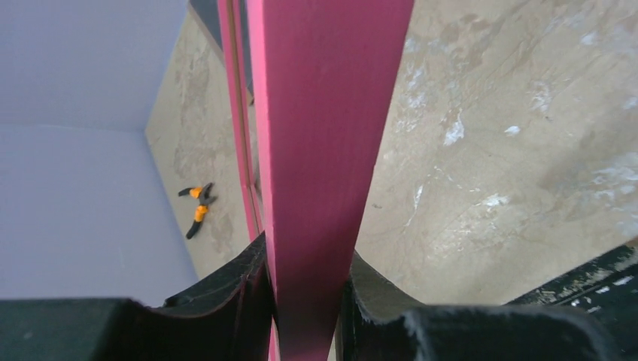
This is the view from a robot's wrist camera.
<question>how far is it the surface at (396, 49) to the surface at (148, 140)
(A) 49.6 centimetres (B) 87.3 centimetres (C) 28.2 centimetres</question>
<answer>B</answer>
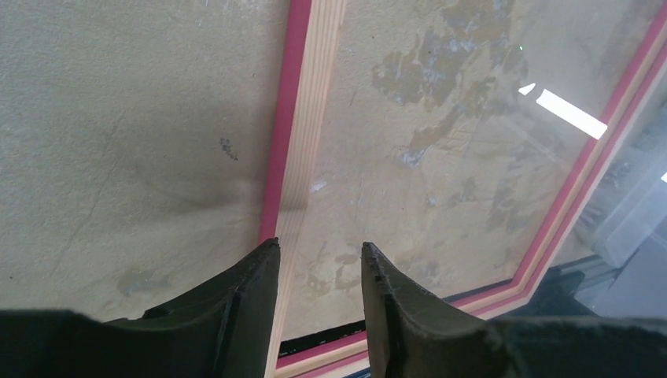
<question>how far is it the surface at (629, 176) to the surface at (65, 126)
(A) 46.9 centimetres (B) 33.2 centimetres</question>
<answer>A</answer>
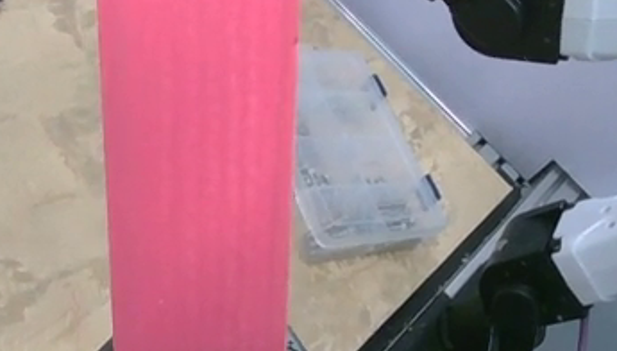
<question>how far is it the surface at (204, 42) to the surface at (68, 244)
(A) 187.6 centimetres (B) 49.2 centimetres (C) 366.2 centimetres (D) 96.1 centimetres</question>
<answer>B</answer>
